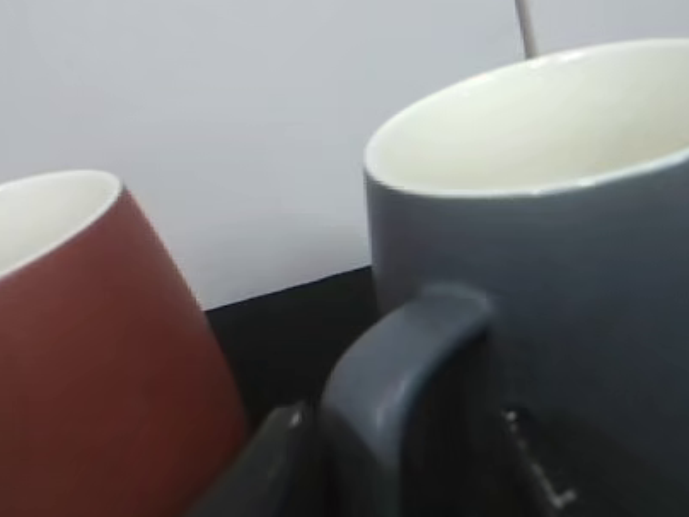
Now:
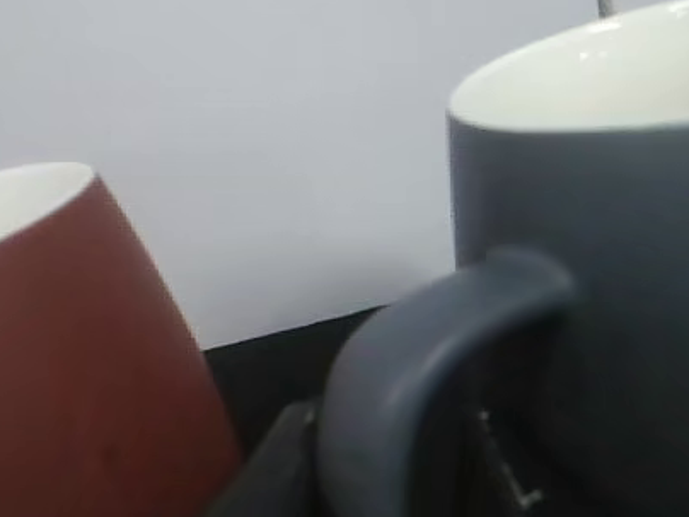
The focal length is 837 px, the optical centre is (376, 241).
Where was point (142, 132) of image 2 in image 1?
[139, 126]
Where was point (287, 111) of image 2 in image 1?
[264, 107]
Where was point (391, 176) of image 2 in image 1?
[353, 161]
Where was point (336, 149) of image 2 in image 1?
[307, 139]
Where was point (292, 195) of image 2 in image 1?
[269, 178]
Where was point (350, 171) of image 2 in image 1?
[319, 157]
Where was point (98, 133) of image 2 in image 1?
[100, 127]
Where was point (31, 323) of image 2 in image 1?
[100, 299]
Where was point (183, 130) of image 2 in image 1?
[174, 124]
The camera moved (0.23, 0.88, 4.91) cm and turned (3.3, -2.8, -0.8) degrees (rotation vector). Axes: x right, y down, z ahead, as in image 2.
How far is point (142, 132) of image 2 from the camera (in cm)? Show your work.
Same point in image 1: (139, 126)
Lens distortion: small
Without the rotation = (139, 126) rotated by (-3.3, 2.8, 0.8) degrees = (185, 173)
Disparity in x = 185 - 142 = 43 px
Pixels from centre = 185 - 376 = -191 px
Depth = (focal length · move right - pixels from centre · move ahead) / disparity = (837 · 0.23 - (-191) · 4.91) / 43 = (192.51 - (-937.81)) / 43 = 1130.32 / 43 = 26.3 cm
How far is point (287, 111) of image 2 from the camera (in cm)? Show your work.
Same point in image 1: (264, 107)
Lens distortion: small
Without the rotation = (264, 107) rotated by (-3.3, 2.8, 0.8) degrees = (308, 155)
Disparity in y = 155 - 111 = 44 px
Pixels from centre = 155 - 241 = -86 px
Depth = (focal length · move down - pixels from centre · move ahead) / disparity = (837 · 0.88 - (-86) · 4.91) / 44 = (736.56 - (-422.26)) / 44 = 1158.82 / 44 = 26.3 cm
